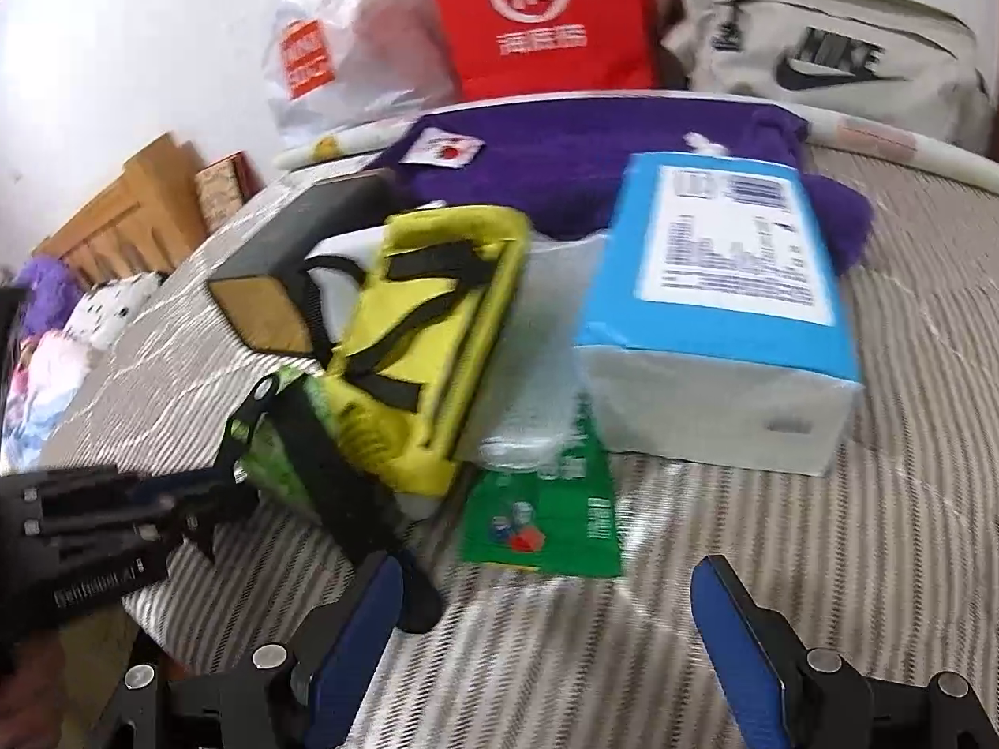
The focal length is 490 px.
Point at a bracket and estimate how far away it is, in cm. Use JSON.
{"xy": [432, 331], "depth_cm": 15.9}
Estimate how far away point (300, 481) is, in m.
0.177
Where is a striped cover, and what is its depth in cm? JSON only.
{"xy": [933, 450], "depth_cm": 16.0}
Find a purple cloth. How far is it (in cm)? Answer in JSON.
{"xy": [578, 158], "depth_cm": 35.3}
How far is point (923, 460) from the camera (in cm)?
15.9
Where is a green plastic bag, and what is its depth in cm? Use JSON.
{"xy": [546, 521], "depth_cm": 16.7}
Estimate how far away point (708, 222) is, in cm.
17.1
